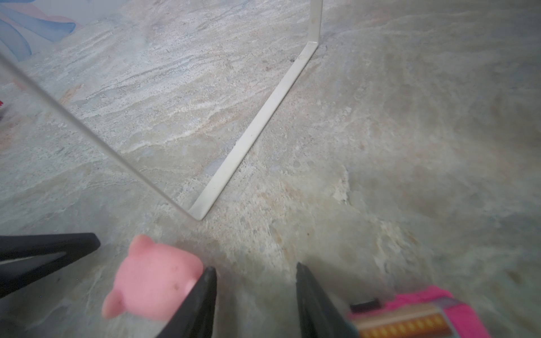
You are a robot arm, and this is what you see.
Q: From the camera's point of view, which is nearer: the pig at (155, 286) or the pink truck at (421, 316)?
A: pink truck
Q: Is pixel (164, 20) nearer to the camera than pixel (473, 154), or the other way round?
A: pixel (473, 154)
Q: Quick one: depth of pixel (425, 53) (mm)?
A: 171
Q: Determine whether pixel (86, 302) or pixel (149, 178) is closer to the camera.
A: pixel (86, 302)
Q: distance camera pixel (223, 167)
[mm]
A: 141
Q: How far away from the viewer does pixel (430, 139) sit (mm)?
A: 128
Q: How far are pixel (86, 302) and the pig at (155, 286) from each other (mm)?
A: 62
